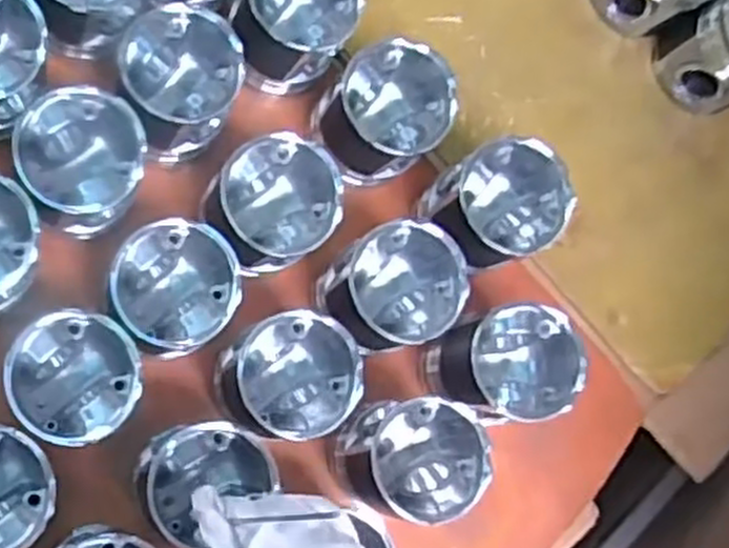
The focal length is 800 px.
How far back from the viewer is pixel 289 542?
446mm

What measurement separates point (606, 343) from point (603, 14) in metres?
0.299

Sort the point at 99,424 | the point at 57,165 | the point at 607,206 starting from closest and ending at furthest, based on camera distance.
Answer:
1. the point at 99,424
2. the point at 57,165
3. the point at 607,206

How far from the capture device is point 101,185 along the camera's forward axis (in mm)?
570

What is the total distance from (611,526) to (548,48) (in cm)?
42.8

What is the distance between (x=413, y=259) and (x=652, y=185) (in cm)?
25.4

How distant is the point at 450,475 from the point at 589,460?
0.588 feet

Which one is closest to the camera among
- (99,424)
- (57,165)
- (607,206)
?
(99,424)

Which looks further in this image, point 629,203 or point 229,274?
point 629,203

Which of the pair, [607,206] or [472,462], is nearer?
[472,462]

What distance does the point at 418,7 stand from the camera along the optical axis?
77.7 centimetres

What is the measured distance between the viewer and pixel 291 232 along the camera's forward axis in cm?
61.3

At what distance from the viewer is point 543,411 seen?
2.171 feet

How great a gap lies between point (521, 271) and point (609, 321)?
9.9 centimetres

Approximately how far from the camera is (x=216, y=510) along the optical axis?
45.4 cm

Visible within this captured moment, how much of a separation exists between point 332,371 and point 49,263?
0.242 m

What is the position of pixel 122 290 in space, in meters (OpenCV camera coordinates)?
(-0.178, 0.012, 0.573)

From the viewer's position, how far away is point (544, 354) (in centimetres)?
69.6

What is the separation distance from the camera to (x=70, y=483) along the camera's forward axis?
0.587 m

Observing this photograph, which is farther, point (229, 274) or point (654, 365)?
point (654, 365)

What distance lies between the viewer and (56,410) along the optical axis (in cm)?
55.4

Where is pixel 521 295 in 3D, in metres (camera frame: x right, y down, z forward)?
(0.125, 0.022, 0.751)

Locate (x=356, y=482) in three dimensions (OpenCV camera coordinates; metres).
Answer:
(-0.008, 0.159, 0.616)
